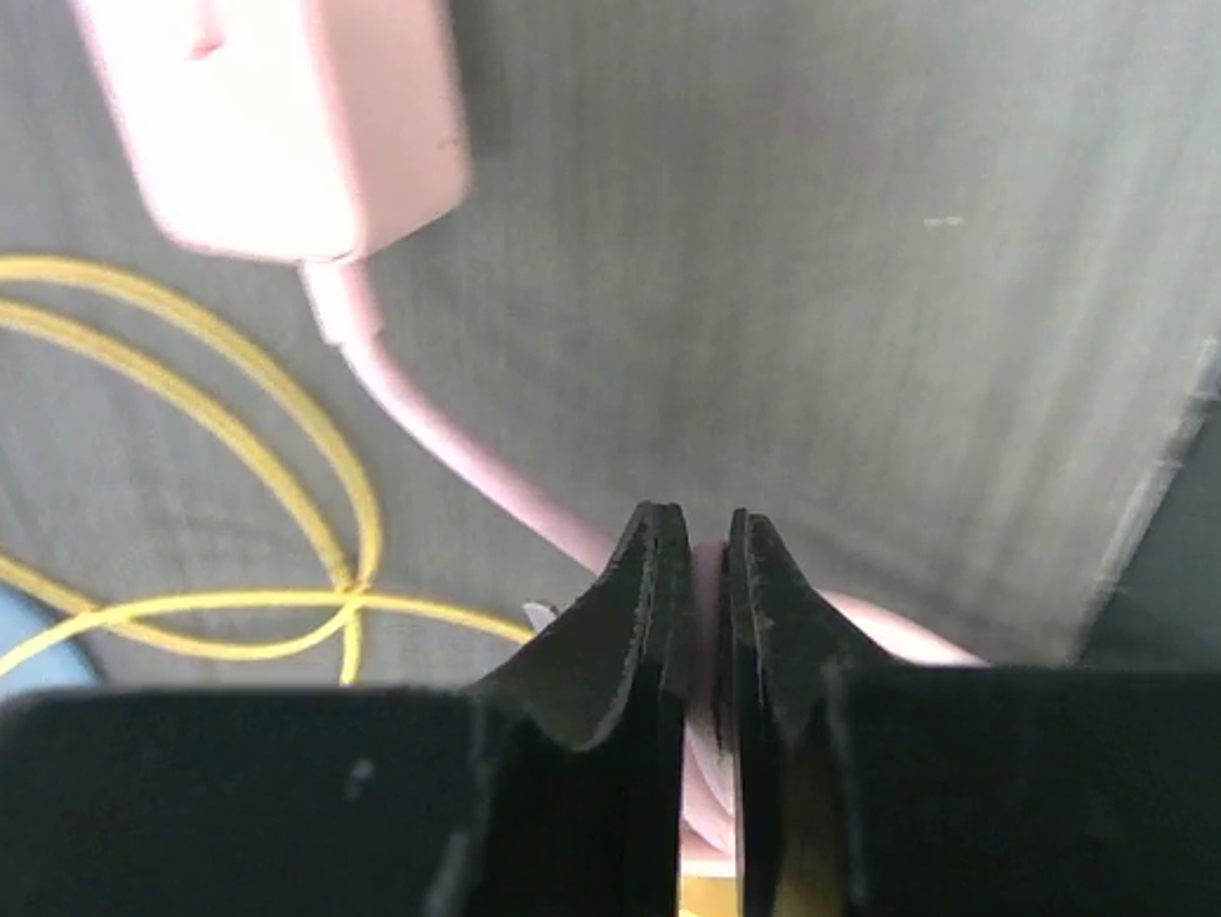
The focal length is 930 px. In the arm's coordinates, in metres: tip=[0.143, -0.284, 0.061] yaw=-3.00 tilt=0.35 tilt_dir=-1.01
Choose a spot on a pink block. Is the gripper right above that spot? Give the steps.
Pink block: at (258, 48)
Where the gripper would land: (744, 375)
Offset right in the image ≈ -0.066 m
Offset up in the image ≈ 0.068 m
Image right, in the arm's axes = (cos(yaw), sin(yaw)) = (cos(-3.00), sin(-3.00)) = (-0.990, -0.141)
Image up, in the arm's axes = (-sin(yaw), cos(yaw)) = (0.141, -0.990)
Move = offset right × image right + offset up × image up = -0.066 × (-0.990, -0.141) + 0.068 × (0.141, -0.990) = (0.075, -0.058) m
Goal = tip + move = (0.143, -0.284) + (0.075, -0.058) = (0.218, -0.342) m
Distance to move = √(0.075² + (-0.058)²) = 0.095 m
Lined up (within 0.02 m)? 0.095 ≥ 0.02, so no
